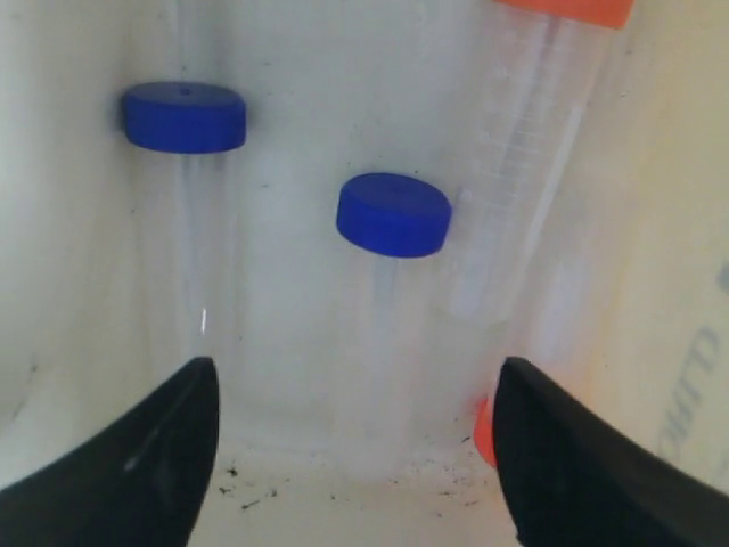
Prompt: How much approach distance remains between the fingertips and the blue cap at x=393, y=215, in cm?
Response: 5.1cm

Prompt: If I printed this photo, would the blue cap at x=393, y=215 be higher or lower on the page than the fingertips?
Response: higher

